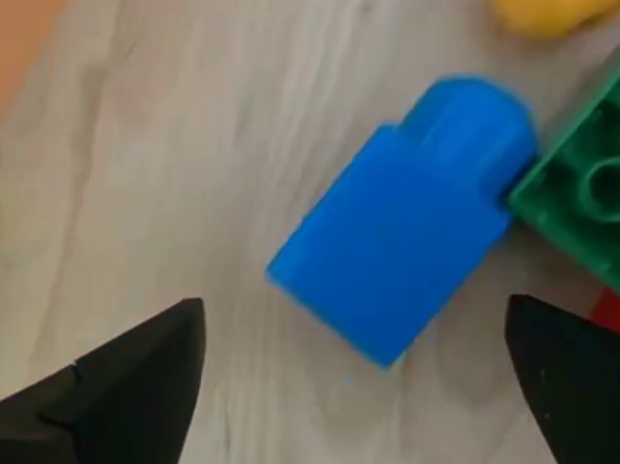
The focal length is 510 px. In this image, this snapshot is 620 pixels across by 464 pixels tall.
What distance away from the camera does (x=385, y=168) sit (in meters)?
0.105

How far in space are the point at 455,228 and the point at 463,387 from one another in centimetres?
5.5

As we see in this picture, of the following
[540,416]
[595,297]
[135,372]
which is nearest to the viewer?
[135,372]

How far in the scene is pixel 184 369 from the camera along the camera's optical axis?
92 millimetres

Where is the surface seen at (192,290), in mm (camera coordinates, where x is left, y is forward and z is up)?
(33, 141, -16)

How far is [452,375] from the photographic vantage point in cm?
13.7

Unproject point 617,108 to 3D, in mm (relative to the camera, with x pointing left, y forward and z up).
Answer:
(-64, 105, 26)

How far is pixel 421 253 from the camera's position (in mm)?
106

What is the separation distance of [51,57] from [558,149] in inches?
5.23

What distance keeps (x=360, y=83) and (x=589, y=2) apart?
55 mm

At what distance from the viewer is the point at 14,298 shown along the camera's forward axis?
145mm

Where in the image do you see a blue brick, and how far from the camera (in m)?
(404, 243), 0.106 m

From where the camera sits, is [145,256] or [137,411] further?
[145,256]

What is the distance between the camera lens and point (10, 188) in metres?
0.144

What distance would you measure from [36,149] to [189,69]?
49 millimetres

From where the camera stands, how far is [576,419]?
0.084 m

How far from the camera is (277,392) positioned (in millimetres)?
141

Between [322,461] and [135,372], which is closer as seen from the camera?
[135,372]
